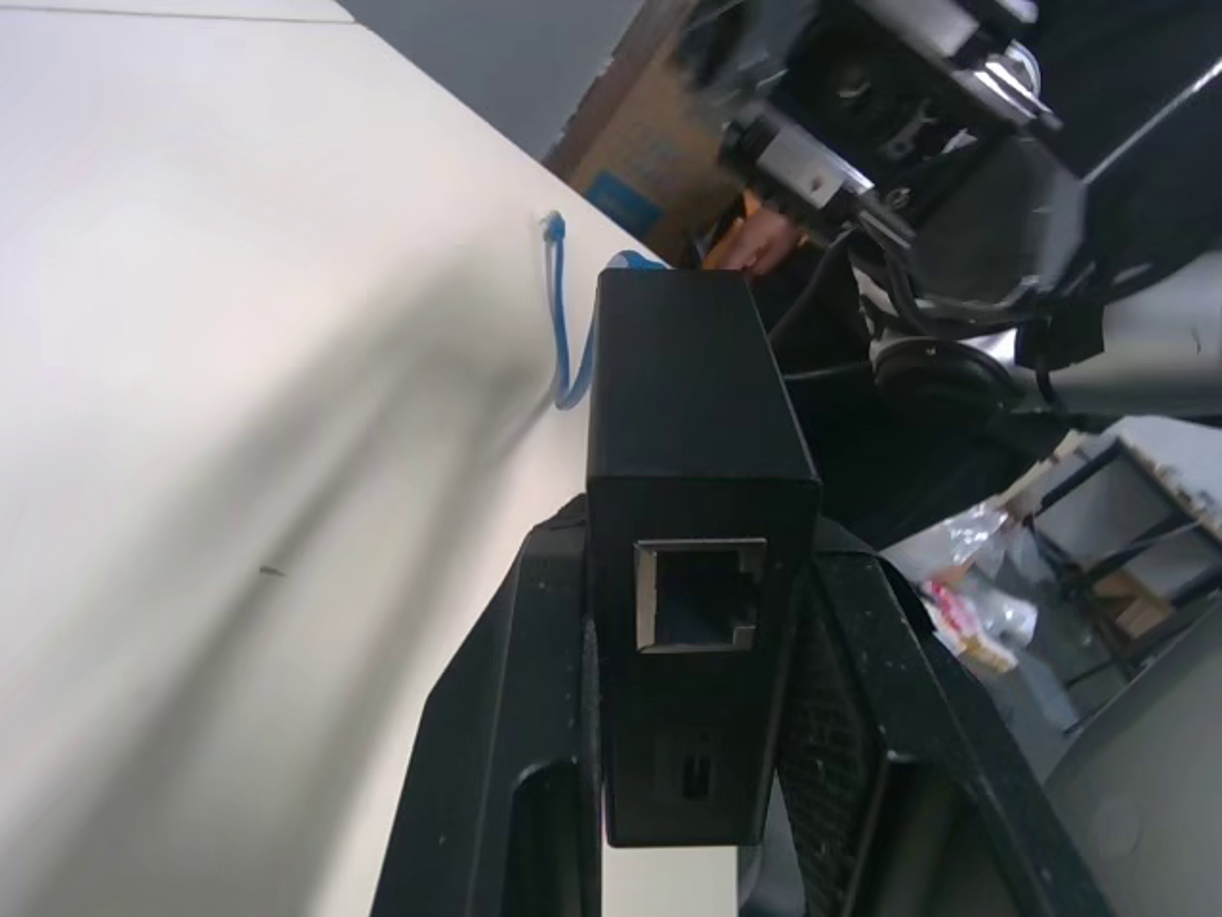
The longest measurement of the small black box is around 79 mm.
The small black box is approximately 21 mm in width.
